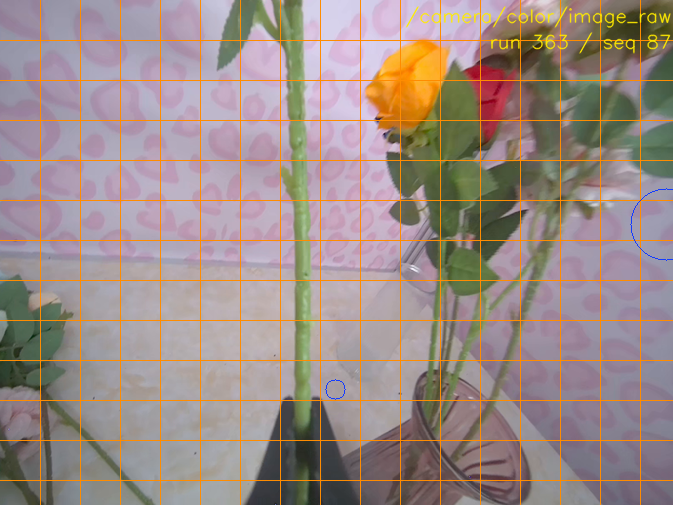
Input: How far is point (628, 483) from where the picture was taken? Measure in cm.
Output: Looks like 59.3 cm.
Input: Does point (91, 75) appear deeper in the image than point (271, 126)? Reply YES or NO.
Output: NO
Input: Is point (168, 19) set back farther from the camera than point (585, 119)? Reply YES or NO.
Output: YES
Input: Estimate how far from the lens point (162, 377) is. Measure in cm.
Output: Depth: 35.7 cm.
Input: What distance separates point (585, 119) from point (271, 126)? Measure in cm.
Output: They're about 43.1 cm apart.
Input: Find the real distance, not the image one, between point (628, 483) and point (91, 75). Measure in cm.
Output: Somewhere around 108.9 cm.
